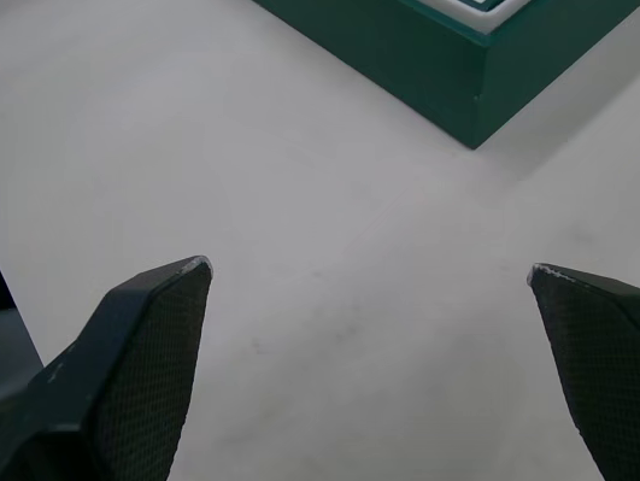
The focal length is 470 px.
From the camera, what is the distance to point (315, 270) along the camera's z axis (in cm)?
18.4

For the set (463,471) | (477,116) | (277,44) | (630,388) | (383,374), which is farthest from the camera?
(277,44)

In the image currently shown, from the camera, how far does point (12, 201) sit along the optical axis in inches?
9.43

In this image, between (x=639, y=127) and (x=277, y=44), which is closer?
(x=639, y=127)

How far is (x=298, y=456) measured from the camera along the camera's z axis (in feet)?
0.470

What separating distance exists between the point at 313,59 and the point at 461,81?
0.316 ft

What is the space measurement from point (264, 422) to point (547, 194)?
133mm

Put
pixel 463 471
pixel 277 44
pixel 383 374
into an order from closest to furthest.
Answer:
1. pixel 463 471
2. pixel 383 374
3. pixel 277 44

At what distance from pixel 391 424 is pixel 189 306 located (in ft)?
0.271

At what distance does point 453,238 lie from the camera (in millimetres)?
178

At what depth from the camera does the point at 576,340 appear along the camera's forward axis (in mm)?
85

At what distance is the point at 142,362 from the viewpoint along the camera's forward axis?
67 mm

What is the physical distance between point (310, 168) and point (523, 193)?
0.297 feet

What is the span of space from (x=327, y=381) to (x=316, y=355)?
0.035 feet

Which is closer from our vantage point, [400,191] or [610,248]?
[610,248]

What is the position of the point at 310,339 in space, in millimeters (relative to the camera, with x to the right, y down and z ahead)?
(-3, 35, 169)

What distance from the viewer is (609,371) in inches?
2.95

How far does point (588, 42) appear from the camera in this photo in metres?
0.205

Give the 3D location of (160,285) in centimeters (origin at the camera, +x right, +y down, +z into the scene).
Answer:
(-2.6, 0.7, 7.8)

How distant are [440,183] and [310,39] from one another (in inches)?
4.68

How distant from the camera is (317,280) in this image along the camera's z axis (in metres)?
0.181

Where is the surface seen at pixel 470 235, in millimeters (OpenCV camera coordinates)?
(57, -2, 176)

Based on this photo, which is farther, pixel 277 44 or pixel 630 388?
pixel 277 44
